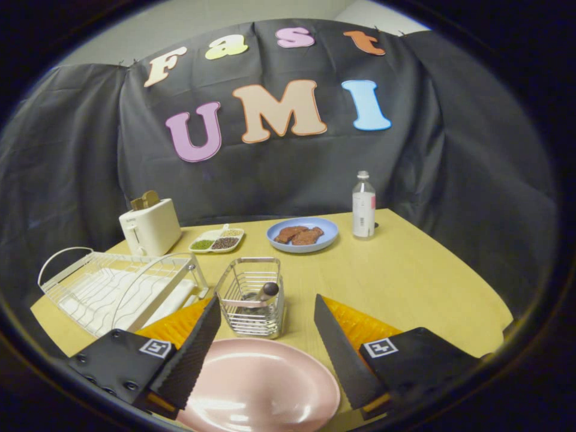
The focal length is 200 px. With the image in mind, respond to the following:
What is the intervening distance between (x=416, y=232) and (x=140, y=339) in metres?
0.633

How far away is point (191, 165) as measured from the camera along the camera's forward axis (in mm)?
805

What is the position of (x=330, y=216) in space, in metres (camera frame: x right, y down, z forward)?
(0.148, 0.003, 0.675)

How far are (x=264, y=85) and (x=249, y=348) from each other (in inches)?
38.66

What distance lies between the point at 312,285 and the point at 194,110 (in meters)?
0.944

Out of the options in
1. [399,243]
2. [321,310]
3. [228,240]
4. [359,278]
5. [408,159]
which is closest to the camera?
[321,310]

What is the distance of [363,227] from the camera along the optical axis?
49.1cm

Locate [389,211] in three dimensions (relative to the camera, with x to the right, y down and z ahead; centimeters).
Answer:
(37.7, -2.2, 66.0)

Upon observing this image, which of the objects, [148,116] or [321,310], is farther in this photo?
[148,116]

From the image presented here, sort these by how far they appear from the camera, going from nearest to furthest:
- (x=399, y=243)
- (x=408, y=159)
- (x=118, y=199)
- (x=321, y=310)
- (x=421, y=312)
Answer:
(x=321, y=310) → (x=421, y=312) → (x=399, y=243) → (x=408, y=159) → (x=118, y=199)

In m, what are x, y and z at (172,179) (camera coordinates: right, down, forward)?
(-0.558, -0.214, 0.827)

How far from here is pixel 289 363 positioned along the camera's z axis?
17.8cm

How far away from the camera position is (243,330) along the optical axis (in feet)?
0.764

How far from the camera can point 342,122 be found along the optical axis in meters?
0.706

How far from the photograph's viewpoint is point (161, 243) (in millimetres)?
510

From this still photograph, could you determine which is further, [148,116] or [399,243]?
[148,116]

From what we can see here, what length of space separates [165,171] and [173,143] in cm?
16.8

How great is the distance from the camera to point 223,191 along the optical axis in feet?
2.754

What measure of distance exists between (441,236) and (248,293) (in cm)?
93.8

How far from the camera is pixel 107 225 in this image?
28.35 inches

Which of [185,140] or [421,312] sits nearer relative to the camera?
[421,312]

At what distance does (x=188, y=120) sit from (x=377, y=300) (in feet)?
3.367

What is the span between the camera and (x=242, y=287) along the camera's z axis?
31.1cm
